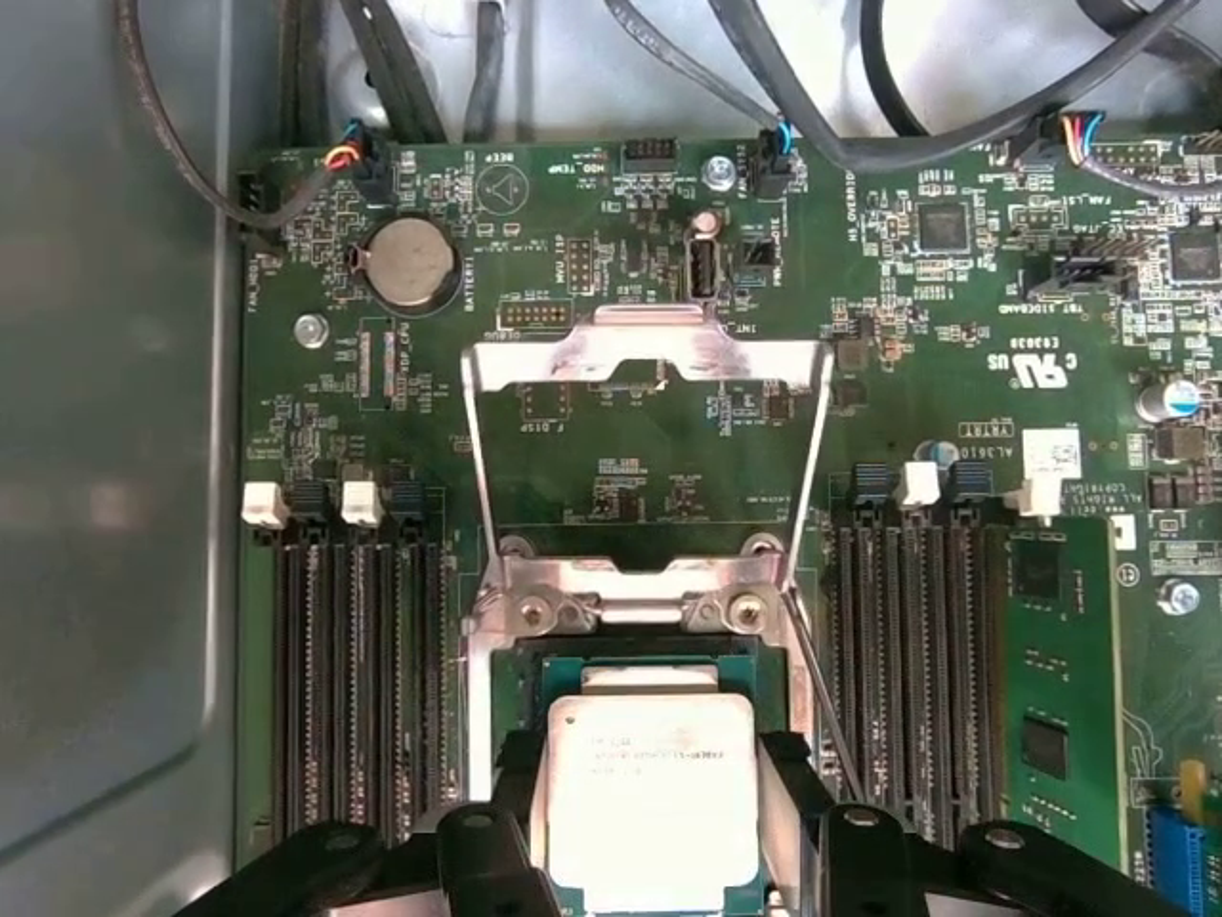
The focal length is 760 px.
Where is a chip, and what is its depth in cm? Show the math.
Pixel: (944, 234)
Edges: (917, 228), (969, 228)
Apparent size = 969 − 917 = 52 px
True size ≈ 1.2 cm
Depth = focal length × true size ÷ apparent size = 760 × 1.2 ÷ 52 = 17.5 cm
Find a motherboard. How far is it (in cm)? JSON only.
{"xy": [1012, 558], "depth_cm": 15.8}
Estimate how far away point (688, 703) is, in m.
0.16
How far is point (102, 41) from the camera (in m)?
0.13
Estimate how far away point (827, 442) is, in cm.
17.2
